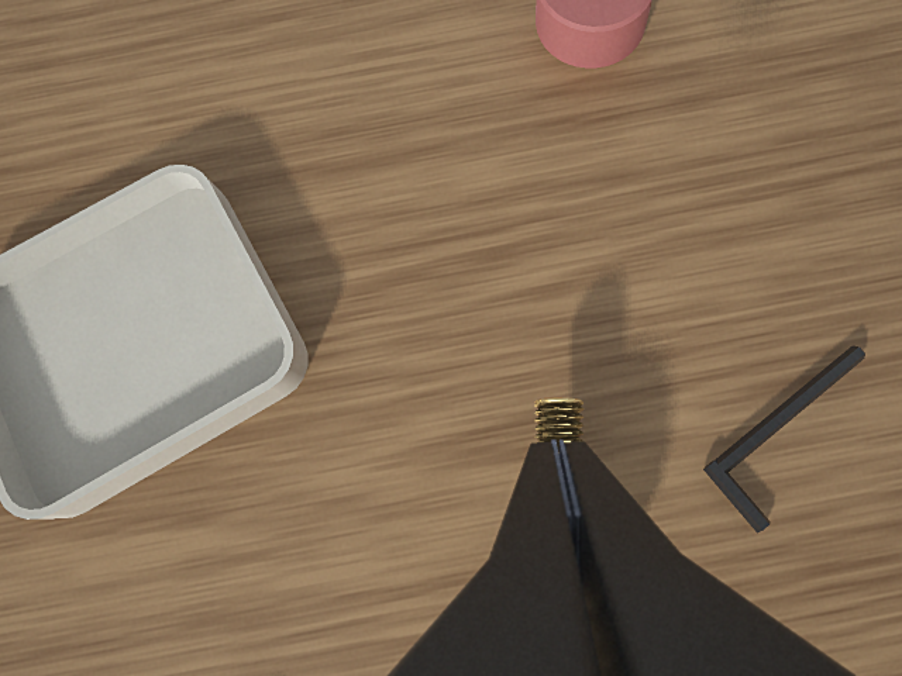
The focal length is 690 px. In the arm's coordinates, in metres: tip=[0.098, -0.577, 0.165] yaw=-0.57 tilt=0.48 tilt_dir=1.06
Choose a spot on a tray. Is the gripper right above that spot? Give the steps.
Tray: at (116, 344)
Where the gripper would land: (548, 483)
Gap right in the picture ≈ -0.154 m
Gap up in the picture ≈ 0.052 m
Picture right, in the arm's axes = (cos(yaw), sin(yaw)) = (cos(-0.57), sin(-0.57)) = (0.842, -0.540)
Picture up, in the arm's axes = (-sin(yaw), cos(yaw)) = (0.540, 0.842)
Move = gap right * picture right + gap up * picture up = -0.154 * (0.842, -0.540) + 0.052 * (0.540, 0.842) = (-0.102, 0.127) m
New position = tip + move = (0.098, -0.577) + (-0.102, 0.127) = (-0.004, -0.450) m
Length of the move = sqrt((-0.102)^2 + 0.127^2) = 0.163 m
Lined up (within 0.02 m)? 0.163 >= 0.02, so no
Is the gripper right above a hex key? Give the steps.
Hex key: at (768, 430)
Where the gripper would land: (548, 483)
Gap right in the picture ≈ 0.074 m
Gap up in the picture ≈ 0.016 m
Picture right, in the arm's axes = (cos(yaw), sin(yaw)) = (cos(-0.57), sin(-0.57)) = (0.842, -0.540)
Picture up, in the arm's axes = (-sin(yaw), cos(yaw)) = (0.540, 0.842)
Move = gap right * picture right + gap up * picture up = 0.074 * (0.842, -0.540) + 0.016 * (0.540, 0.842) = (0.071, -0.026) m
New position = tip + move = (0.098, -0.577) + (0.071, -0.026) = (0.169, -0.603) m
Length of the move = sqrt(0.071^2 + (-0.026)^2) = 0.076 m
Lined up (within 0.02 m)? 0.076 >= 0.02, so no
